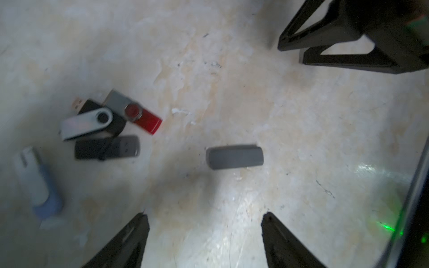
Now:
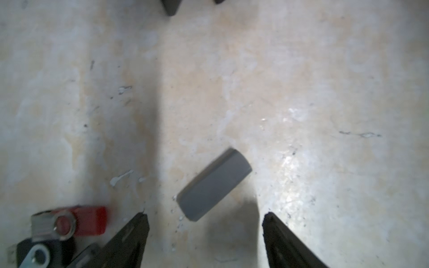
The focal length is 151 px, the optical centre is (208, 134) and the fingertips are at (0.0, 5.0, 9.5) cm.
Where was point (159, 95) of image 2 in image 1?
[234, 85]
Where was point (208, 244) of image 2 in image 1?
[209, 189]
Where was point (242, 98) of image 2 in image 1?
[278, 124]
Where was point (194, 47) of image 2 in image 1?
[269, 76]
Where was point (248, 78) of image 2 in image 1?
[287, 115]
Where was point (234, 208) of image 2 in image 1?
[237, 179]
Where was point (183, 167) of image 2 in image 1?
[222, 135]
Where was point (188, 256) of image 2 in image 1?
[192, 188]
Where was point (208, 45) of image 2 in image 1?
[277, 81]
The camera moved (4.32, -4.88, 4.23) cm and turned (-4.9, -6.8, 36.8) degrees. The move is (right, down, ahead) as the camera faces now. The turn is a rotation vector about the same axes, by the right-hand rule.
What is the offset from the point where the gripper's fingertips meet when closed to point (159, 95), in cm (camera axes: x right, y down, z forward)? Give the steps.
In image 1: (234, 85)
Lens distortion: small
Corrected for the turn = (234, 85) rotated by (4.9, 6.8, -36.8) degrees = (212, 58)
Parallax in x = 212 - 159 = 53 px
Pixels from centre = 212 - 208 = 4 px
Depth = (focal length · move right - pixels from centre · move ahead) / parallax = (151 · 4.32 - 4 · 4.23) / 53 = (652.32 - 16.92) / 53 = 635.4 / 53 = 12.0 cm
Right of the camera ≈ -3.9 cm
Down from the camera ≈ -2.9 cm
From the fingertips = (right, down, depth) - fingertips = (-3.9, -2.9, 12.0) - (0.0, 5.0, 9.5) = (-3.9, -7.9, 2.5) cm
If I closed now, would that point be between the fingertips? no
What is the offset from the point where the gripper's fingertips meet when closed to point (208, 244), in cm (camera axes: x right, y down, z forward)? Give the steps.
In image 1: (209, 189)
Lens distortion: small
Corrected for the turn = (209, 189) rotated by (4.9, 6.8, -36.8) degrees = (254, 160)
Parallax in y = 160 - 244 = -84 px
Pixels from centre = 160 - 134 = 26 px
Depth = (focal length · move down - pixels from centre · move ahead) / parallax = (151 · (-4.88) - 26 · 4.23) / (-84) = (-736.88 - 109.98) / (-84) = -846.86 / (-84) = 10.1 cm
Right of the camera ≈ 0.0 cm
Down from the camera ≈ 6.9 cm
From the fingertips = (right, down, depth) - fingertips = (0.0, 6.9, 10.1) - (0.0, 5.0, 9.5) = (0.0, 1.9, 0.6) cm
If I closed now, would that point be between the fingertips? no
